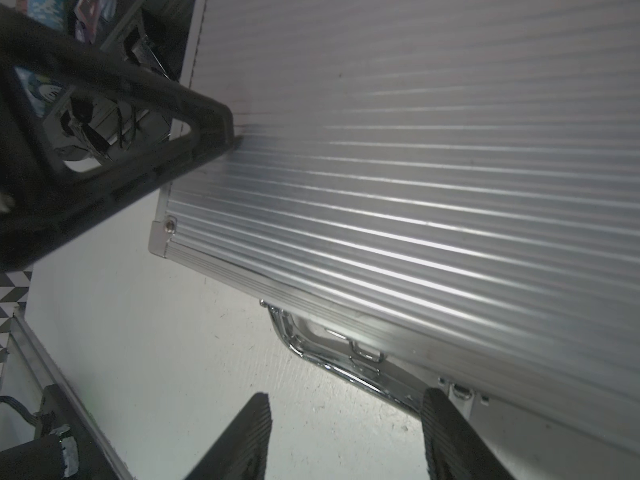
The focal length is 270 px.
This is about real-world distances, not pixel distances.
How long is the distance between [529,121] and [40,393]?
20.39 inches

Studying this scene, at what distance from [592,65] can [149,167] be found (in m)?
0.137

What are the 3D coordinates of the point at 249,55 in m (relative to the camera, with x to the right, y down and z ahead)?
(-0.033, -0.079, 0.125)

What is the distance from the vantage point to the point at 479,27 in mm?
83

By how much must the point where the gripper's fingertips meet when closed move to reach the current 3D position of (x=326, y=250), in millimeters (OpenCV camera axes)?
(3, -49, 4)

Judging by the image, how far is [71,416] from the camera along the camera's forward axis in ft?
0.901

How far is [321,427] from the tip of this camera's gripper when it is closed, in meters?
0.069

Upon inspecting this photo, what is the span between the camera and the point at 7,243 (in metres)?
0.076

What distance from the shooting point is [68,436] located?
267 millimetres

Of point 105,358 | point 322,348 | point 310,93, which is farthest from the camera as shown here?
point 105,358

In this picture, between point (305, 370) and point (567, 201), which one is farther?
point (305, 370)

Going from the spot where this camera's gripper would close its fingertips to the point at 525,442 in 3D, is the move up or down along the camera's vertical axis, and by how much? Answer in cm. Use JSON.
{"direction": "down", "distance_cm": 2.2}

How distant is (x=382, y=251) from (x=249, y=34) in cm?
11.3

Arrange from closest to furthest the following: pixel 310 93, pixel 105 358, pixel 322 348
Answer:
pixel 310 93
pixel 322 348
pixel 105 358

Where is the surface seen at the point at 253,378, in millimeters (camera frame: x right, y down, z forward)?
(-43, 84, 172)

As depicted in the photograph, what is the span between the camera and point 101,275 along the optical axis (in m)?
0.285

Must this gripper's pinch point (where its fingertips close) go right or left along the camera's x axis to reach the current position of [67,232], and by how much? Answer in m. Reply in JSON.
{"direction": "left", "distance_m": 0.080}

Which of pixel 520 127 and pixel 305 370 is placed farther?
pixel 305 370

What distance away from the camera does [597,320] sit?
64 mm

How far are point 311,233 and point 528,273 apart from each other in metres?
0.066

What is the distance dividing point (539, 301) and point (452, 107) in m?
0.057

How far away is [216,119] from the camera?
0.111 m

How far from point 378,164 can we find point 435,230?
2.8 cm

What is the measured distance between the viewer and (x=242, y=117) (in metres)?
0.122

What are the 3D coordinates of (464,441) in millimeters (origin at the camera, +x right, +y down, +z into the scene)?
(34, 45, 63)

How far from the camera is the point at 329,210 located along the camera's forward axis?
0.099 m

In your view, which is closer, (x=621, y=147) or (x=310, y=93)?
(x=621, y=147)
